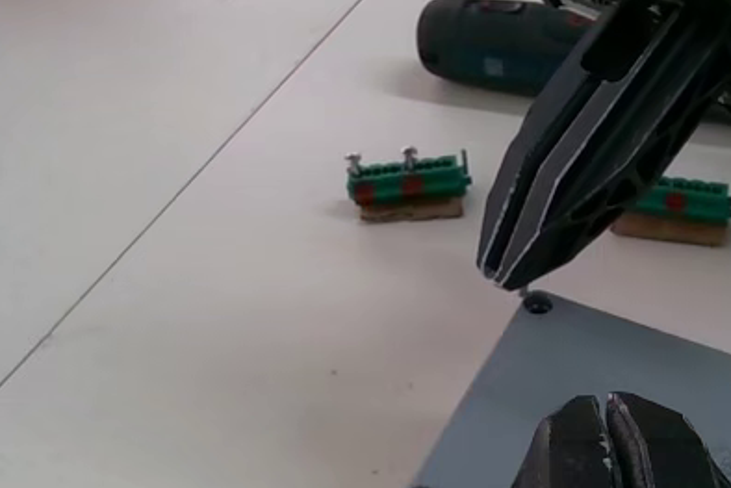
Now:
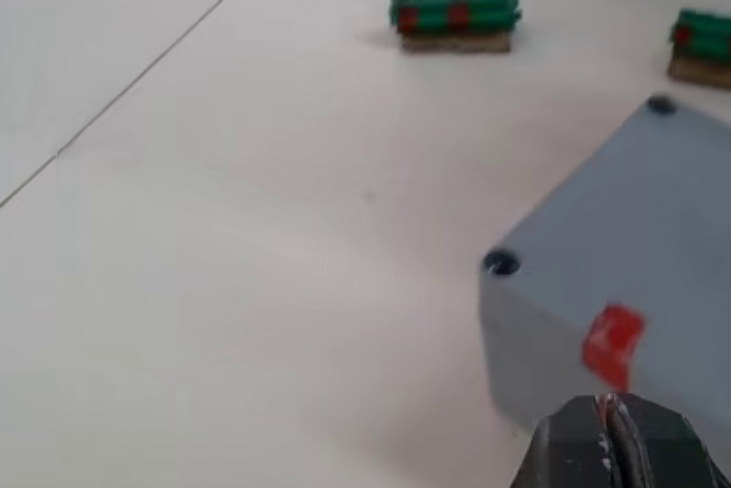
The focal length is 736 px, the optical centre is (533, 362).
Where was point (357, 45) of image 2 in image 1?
[318, 219]
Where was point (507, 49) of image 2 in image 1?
[459, 212]
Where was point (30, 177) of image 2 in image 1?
[11, 367]
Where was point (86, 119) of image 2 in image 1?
[64, 305]
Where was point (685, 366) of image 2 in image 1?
out of view
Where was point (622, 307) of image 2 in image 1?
out of view
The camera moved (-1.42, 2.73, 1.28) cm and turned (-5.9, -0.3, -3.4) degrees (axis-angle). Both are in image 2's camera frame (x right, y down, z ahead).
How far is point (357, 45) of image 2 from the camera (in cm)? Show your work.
In image 1: (318, 219)
Lens distortion: small
Corrected for the turn = (318, 219) rotated by (5.9, 0.3, 3.4) degrees = (328, 126)
Parallax in y = 126 - 45 = 81 px
Pixels from centre = 126 - 362 = -236 px
Depth = (focal length × move down - pixels from centre × move ahead) / parallax = (736 × 2.73 - (-236) × 1.28) / 81 = (2009.28 - (-302.08)) / 81 = 2311.36 / 81 = 28.5 cm
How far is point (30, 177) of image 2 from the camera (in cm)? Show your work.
In image 1: (11, 367)
Lens distortion: too large to triangulate
Estimated depth ≈ 24.9 cm
